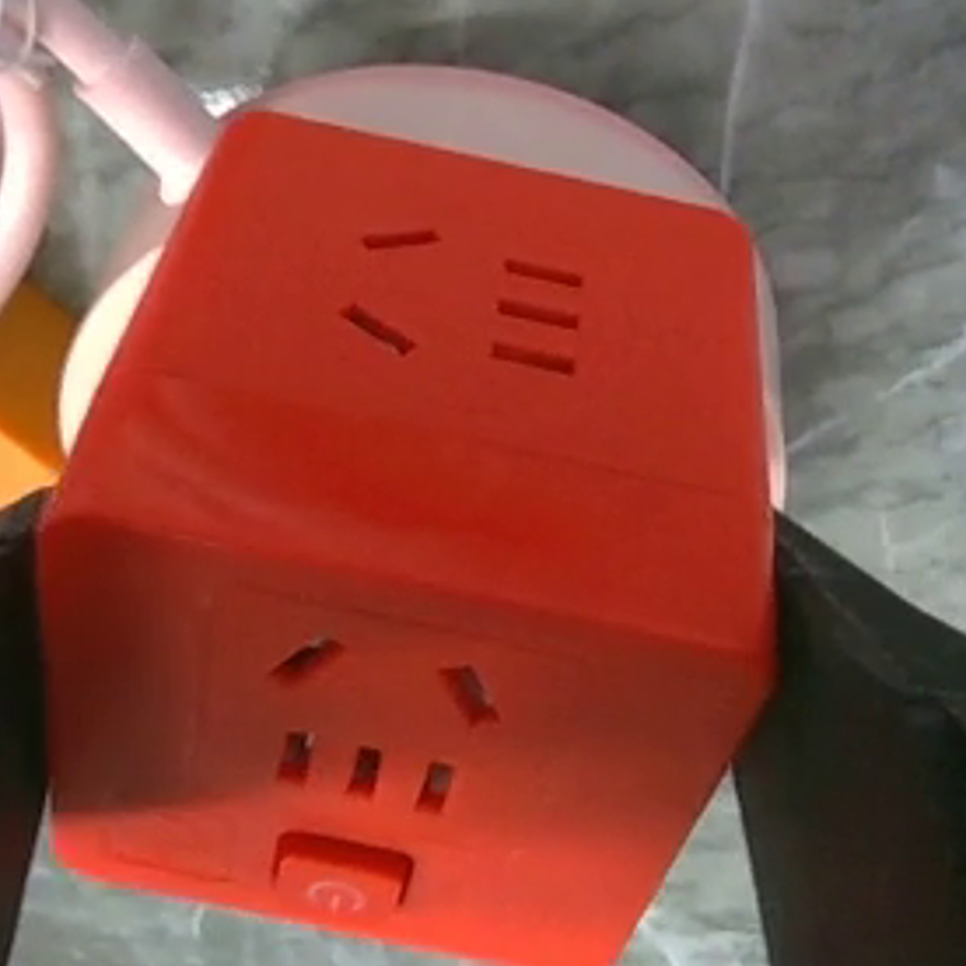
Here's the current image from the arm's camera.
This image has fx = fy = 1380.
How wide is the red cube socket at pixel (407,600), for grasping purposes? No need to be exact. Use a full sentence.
Side to side, the width of the red cube socket at pixel (407,600) is about 6 cm.
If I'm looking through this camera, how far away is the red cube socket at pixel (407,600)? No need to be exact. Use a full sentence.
The camera is separated from the red cube socket at pixel (407,600) by 11 cm.
